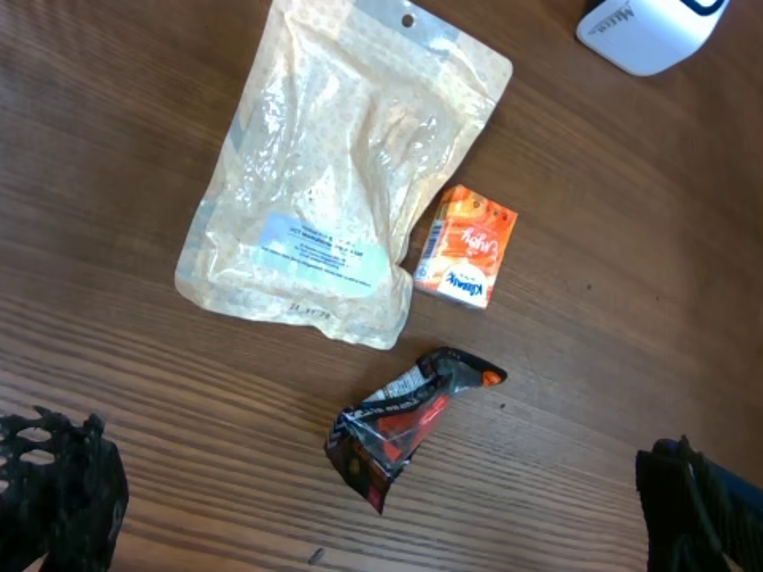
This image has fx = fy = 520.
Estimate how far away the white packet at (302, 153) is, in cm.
32.8
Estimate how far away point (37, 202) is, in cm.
28.2
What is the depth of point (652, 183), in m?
0.46
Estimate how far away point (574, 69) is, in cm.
41.6
